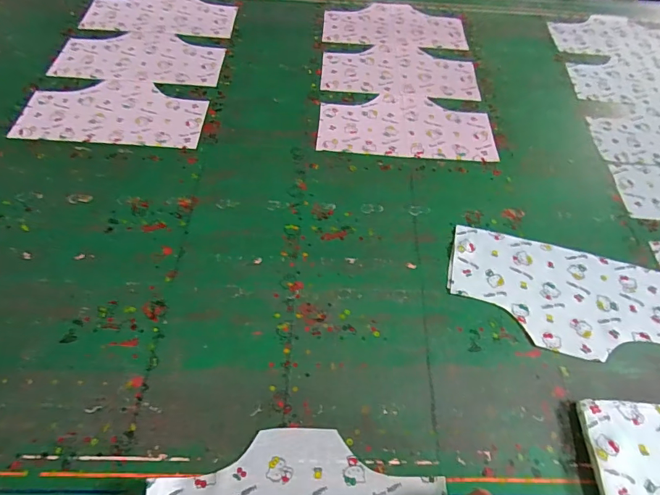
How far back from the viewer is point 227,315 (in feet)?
1.81

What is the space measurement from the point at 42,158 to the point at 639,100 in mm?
1170

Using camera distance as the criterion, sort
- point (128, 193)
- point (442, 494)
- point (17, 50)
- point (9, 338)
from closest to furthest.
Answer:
point (442, 494), point (9, 338), point (128, 193), point (17, 50)

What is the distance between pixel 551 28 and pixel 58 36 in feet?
3.76

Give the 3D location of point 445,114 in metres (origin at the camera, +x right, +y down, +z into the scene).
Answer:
(0.226, -0.261, 0.807)

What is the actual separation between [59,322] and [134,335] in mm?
99

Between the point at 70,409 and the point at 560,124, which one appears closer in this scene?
the point at 70,409

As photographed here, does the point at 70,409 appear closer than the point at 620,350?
Yes

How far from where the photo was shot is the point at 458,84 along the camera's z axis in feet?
2.83

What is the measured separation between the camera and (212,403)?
0.49 m

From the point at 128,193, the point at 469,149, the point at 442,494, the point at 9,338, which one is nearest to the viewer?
the point at 442,494

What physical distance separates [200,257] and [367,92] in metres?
0.48

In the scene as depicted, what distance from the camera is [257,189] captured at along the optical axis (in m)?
0.67

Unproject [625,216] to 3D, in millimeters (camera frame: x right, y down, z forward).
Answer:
(490, -52, 685)

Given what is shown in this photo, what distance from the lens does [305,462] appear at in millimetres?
457

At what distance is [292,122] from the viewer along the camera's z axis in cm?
75.8

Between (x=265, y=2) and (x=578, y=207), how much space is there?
82.8 cm

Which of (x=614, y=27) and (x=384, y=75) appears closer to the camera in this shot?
(x=384, y=75)

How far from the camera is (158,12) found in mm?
933

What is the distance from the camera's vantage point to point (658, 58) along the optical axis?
3.225ft

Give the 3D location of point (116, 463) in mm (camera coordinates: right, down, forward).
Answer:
(-234, 237, 450)

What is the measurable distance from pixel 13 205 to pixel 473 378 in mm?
712

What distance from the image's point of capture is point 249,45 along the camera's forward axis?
0.89 meters
